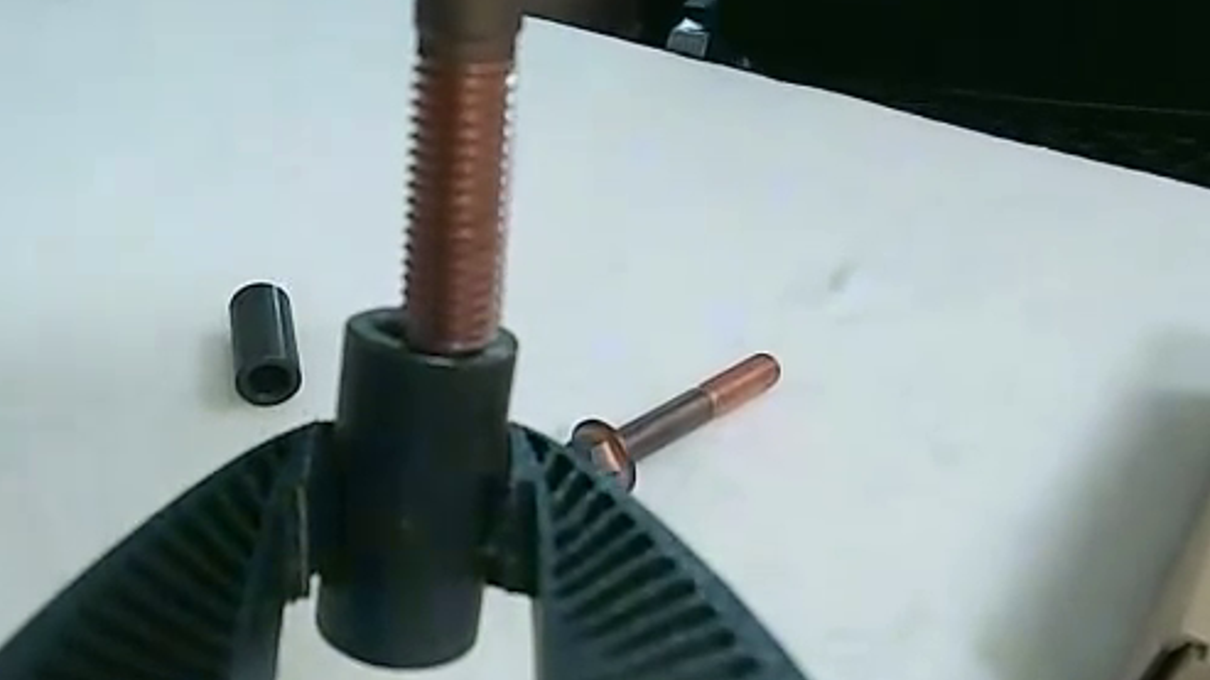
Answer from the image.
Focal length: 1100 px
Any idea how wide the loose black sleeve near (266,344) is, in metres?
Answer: 0.018
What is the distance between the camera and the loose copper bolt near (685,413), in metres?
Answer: 0.292
